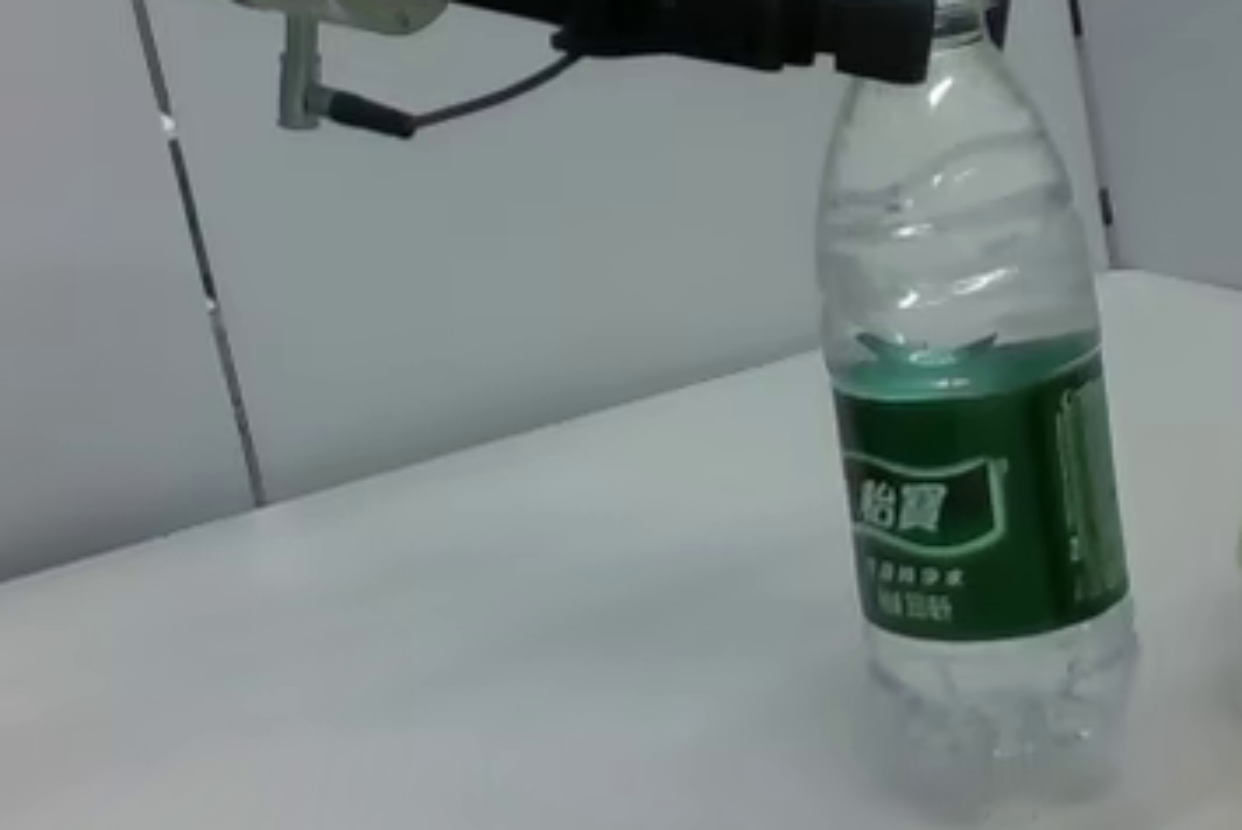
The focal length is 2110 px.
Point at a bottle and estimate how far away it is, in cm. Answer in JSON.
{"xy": [956, 257], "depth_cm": 44.5}
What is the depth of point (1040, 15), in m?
0.962
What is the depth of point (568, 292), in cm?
91.4
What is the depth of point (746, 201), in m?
0.932
